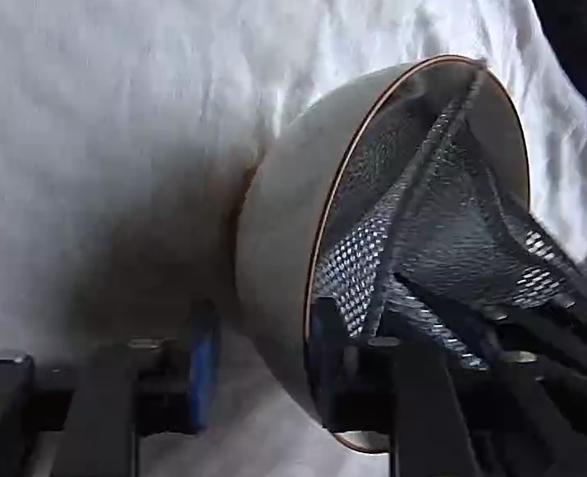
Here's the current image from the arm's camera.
the spot at (x=142, y=25) distance from viewpoint (millimetres) ... 162
depth at the spot at (x=140, y=389) (millimetres) ... 89
the spot at (x=134, y=232) camera range (millimetres) ... 171
the spot at (x=244, y=422) / the spot at (x=416, y=394) distance (millimetres) ... 135
deeper of the spot at (x=244, y=422) and the spot at (x=416, y=394) ... spot at (x=244, y=422)
distance camera to the spot at (x=387, y=209) (millimetres) ... 156
